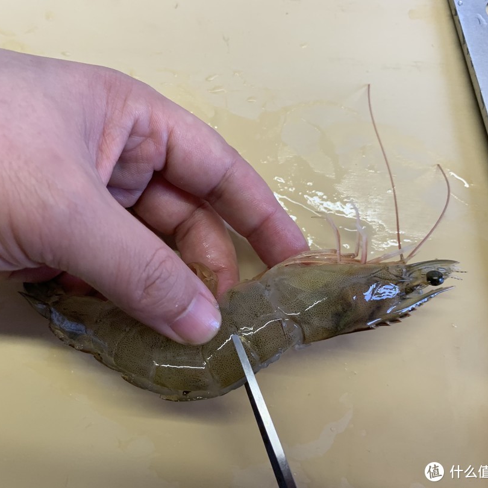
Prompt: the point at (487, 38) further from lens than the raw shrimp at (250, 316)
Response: yes

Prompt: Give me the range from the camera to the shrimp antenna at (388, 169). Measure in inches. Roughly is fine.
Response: about 9 in

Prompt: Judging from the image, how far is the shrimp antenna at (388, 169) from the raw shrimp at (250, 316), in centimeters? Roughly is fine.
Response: about 8 cm

